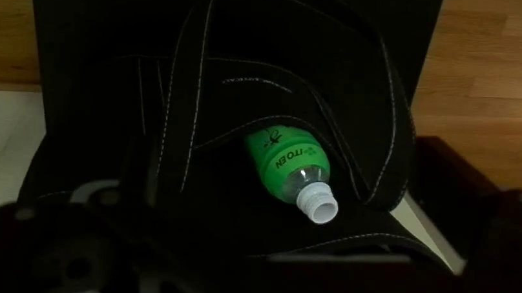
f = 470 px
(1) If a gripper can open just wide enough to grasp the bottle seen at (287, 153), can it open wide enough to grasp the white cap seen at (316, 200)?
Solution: Yes
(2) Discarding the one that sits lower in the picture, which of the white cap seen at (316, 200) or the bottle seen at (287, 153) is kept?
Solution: The bottle
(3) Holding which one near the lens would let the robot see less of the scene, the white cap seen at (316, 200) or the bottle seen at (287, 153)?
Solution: The bottle
